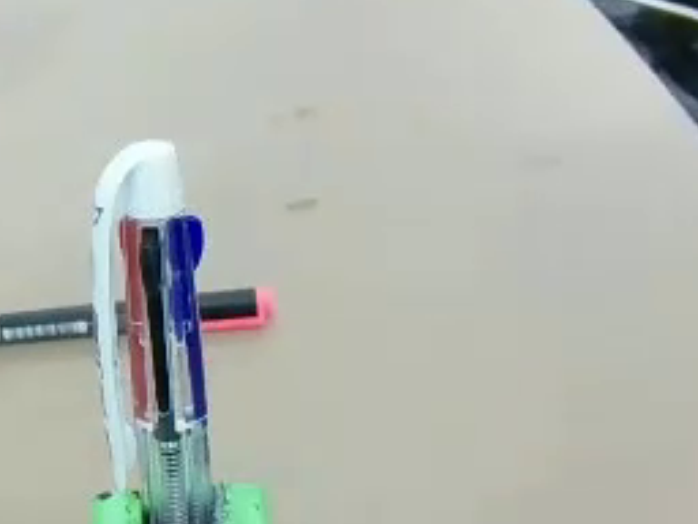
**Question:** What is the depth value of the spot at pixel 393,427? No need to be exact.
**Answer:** 32 centimeters

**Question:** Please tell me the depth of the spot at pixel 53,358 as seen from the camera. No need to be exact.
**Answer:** 34 centimeters

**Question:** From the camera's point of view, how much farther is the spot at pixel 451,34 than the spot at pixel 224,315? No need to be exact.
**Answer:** 13 centimeters

